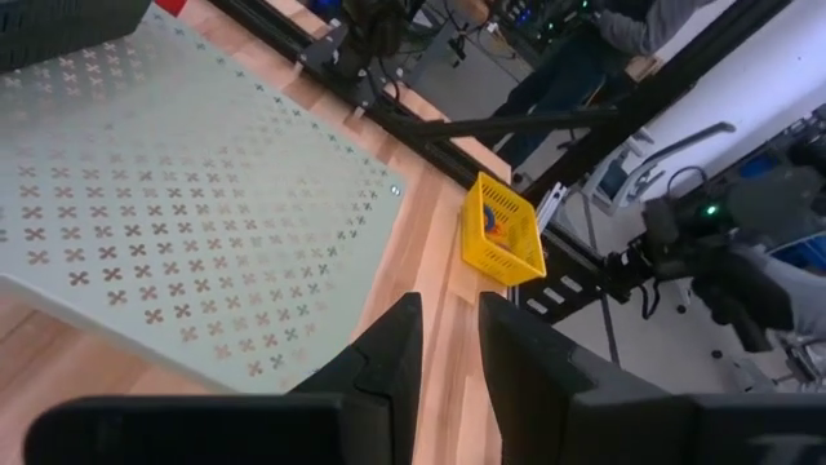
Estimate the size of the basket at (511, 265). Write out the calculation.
Actual span ≈ 17.7 cm
Opposite edges: (487, 174), (508, 286)
Span in pixels = sqrt((508 - 487)^2 + (286 - 174)^2) = 114 px
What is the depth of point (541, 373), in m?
0.066
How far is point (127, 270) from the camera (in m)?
0.183
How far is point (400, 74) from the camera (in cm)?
78.8
